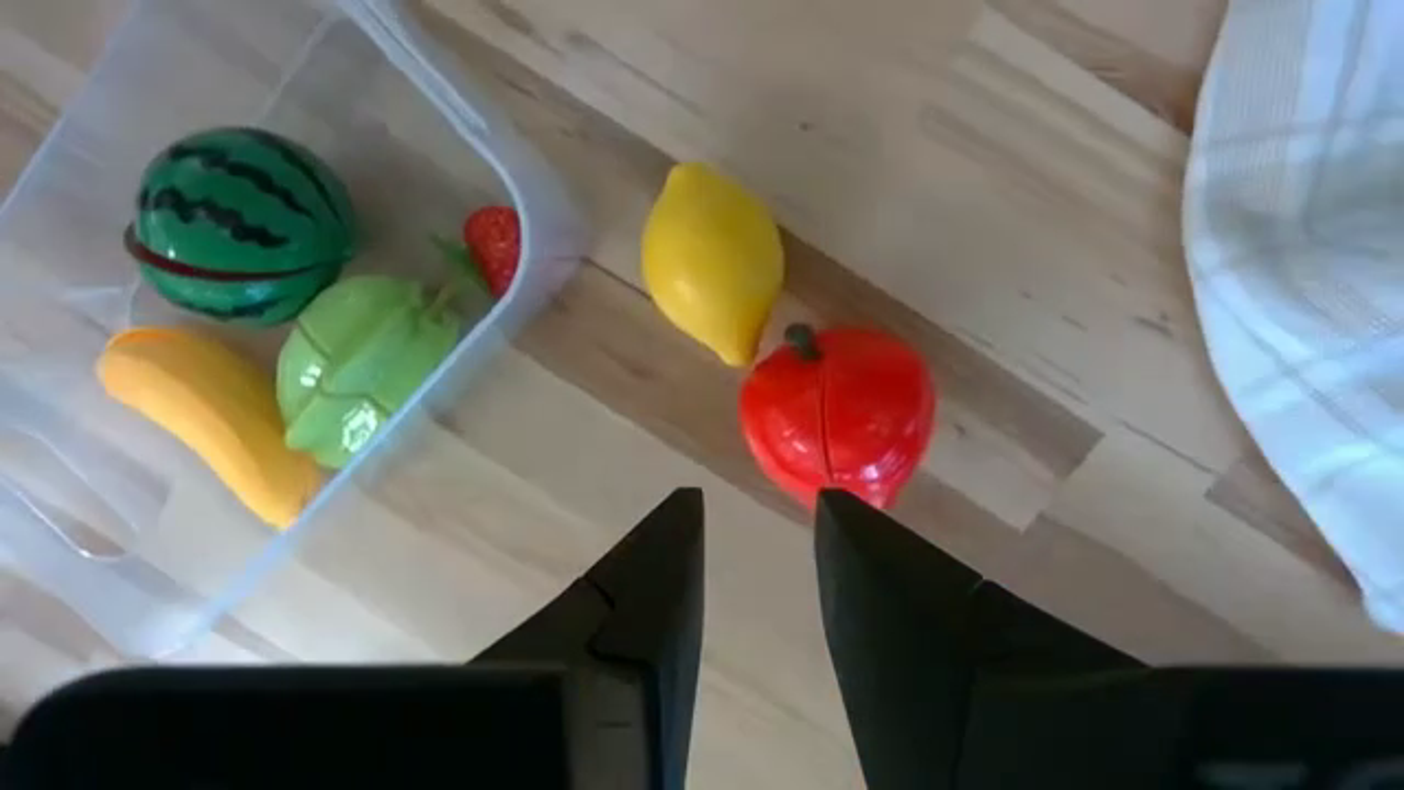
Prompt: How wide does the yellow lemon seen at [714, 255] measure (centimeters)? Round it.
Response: 4 cm

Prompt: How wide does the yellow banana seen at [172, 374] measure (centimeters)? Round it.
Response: 4 cm

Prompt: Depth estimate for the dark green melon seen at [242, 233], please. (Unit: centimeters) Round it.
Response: 21 cm

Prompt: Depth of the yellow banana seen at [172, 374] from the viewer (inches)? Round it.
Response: 10 in

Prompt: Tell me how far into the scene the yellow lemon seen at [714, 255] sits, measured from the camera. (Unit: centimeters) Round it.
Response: 21 cm

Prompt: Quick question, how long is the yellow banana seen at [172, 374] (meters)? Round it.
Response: 0.09 m

